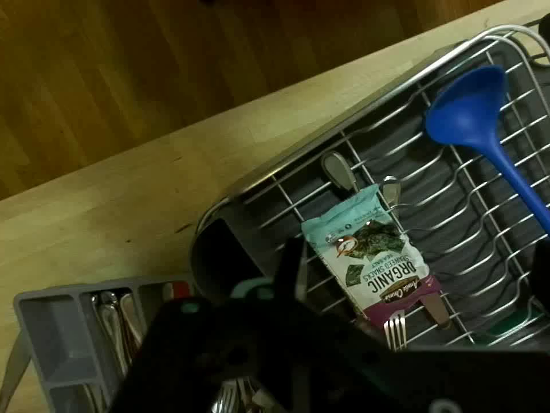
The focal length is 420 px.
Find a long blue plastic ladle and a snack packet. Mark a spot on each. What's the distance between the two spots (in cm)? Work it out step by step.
Long blue plastic ladle: at (463, 113), depth: about 42.0 cm
Snack packet: at (369, 254), depth: about 41.6 cm
Gap in the image plane: about 16.9 cm
Depth gap = 42.0 - 41.6 = 0.4 cm
Straight-line distance = sqrt(gap in the image plane^2 + depth gap^2) = sqrt(16.9^2 + 0.4^2) = 16.9 cm
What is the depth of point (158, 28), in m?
1.369
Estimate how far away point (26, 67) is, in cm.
138.5
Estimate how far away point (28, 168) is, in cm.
146.3
